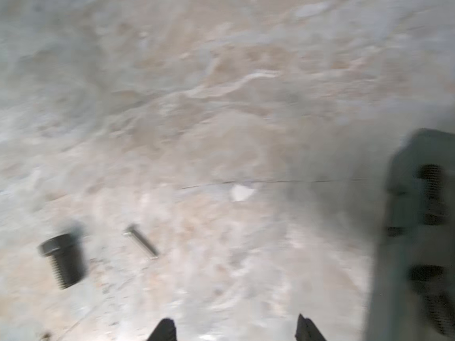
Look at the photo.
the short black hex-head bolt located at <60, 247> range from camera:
23.6 cm
